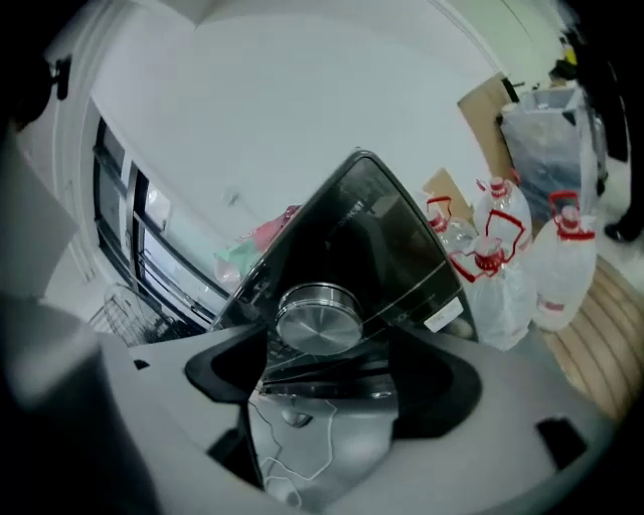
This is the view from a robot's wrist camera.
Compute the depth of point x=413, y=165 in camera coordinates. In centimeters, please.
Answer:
Roughly 67.5 cm from the viewpoint.
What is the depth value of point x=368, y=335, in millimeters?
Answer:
Roughly 125 mm.
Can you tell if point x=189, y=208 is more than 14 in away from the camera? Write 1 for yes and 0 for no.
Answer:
1
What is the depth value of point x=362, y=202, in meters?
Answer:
It's about 0.081 m away.
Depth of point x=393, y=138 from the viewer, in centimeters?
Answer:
Roughly 61.5 cm.
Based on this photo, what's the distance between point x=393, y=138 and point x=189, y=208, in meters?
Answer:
Roughly 1.365 m.
